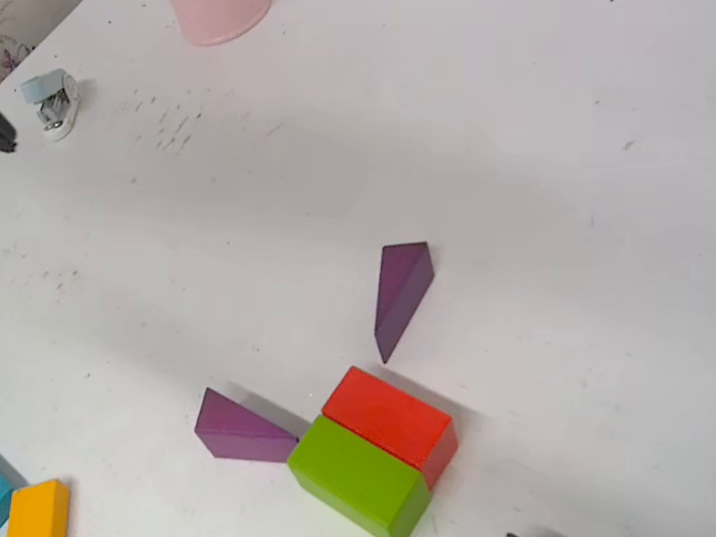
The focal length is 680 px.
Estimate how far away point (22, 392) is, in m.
0.457
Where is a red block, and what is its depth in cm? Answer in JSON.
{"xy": [368, 405], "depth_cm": 33.7}
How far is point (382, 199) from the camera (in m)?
0.456
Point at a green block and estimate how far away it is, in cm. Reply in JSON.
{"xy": [348, 473], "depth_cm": 32.1}
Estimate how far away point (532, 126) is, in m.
0.451
